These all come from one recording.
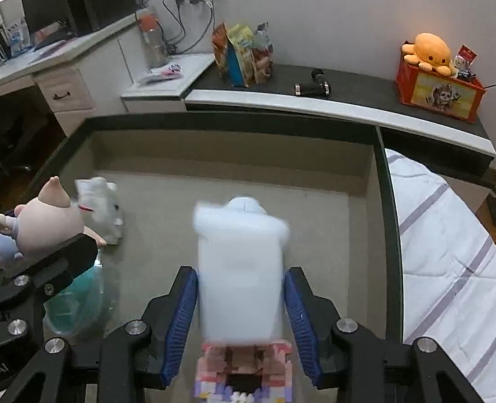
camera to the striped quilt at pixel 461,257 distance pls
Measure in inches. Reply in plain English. The camera's distance to the striped quilt at pixel 461,257 comes out to 6.8 inches.
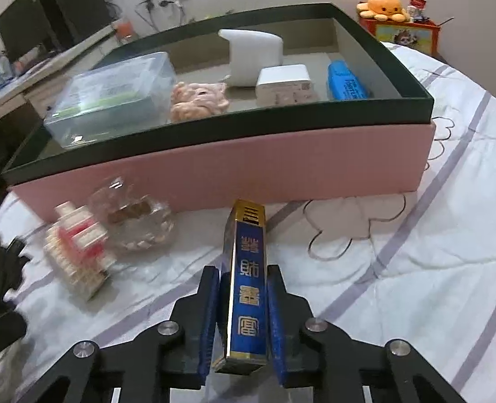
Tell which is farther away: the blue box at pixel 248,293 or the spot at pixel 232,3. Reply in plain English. Given the blue box at pixel 248,293 and the spot at pixel 232,3, the farther one from the lens is the spot at pixel 232,3.
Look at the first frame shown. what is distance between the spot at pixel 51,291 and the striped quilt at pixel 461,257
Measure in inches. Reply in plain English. As the crow flies, the spot at pixel 51,291 to the striped quilt at pixel 461,257 is 10.5 inches.
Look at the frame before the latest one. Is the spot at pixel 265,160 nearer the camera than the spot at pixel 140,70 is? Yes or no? Yes.
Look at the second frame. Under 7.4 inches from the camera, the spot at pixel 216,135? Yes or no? Yes.
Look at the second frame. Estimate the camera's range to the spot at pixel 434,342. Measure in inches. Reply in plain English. Relative to the camera, the spot at pixel 434,342 sits at a depth of 3.5 inches.
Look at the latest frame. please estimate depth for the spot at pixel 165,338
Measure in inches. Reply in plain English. From where the picture was taken, the spot at pixel 165,338 is about 2.8 inches away.
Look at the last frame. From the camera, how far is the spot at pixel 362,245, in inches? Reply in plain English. The spot at pixel 362,245 has a depth from the camera of 5.0 inches.
